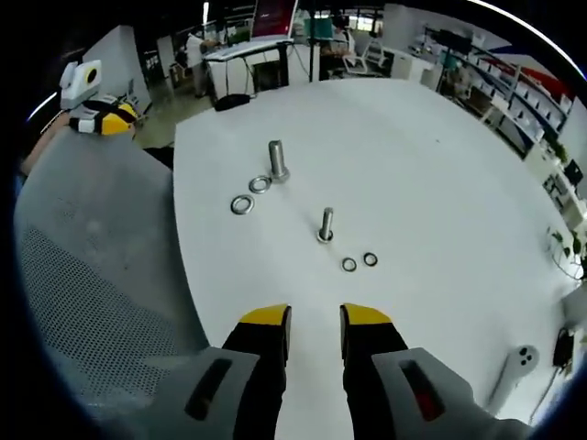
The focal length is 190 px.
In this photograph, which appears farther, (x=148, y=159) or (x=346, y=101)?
(x=346, y=101)

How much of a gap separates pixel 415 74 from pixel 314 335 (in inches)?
152.08

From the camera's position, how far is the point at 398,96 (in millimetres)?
559

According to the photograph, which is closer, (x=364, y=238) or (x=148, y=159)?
(x=364, y=238)

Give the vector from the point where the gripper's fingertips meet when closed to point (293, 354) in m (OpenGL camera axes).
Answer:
(-0.027, -0.084, -0.038)

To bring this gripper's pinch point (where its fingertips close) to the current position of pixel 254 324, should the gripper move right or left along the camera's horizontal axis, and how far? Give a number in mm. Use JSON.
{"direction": "left", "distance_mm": 37}

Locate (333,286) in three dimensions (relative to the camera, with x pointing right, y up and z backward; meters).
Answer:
(0.028, -0.075, -0.207)

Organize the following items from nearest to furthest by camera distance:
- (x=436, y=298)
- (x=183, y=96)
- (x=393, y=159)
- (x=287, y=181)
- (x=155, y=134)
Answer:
(x=436, y=298)
(x=287, y=181)
(x=393, y=159)
(x=155, y=134)
(x=183, y=96)

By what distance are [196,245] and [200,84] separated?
3994 millimetres

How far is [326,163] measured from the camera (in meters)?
0.32

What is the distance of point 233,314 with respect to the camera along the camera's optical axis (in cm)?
18.7

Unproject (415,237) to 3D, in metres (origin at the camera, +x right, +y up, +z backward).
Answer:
(0.150, -0.026, -0.240)

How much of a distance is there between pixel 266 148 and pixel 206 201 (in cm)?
15.2

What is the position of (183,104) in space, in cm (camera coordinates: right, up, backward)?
(-229.5, 211.9, -256.7)

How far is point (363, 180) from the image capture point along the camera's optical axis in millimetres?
299

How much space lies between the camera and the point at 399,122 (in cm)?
42.7

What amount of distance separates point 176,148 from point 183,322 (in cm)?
40.1

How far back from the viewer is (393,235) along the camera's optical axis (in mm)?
243

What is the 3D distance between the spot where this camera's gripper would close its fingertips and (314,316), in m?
0.08

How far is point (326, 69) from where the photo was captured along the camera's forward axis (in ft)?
6.52

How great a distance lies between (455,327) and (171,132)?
3.09m

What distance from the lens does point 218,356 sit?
0.05 m

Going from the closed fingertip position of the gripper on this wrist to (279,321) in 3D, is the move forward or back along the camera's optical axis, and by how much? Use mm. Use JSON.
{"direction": "back", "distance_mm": 44}

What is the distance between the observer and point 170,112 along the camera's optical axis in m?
2.48

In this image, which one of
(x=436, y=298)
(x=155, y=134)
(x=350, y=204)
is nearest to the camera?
(x=436, y=298)

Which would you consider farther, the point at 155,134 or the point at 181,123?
the point at 155,134

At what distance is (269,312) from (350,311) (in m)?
0.04
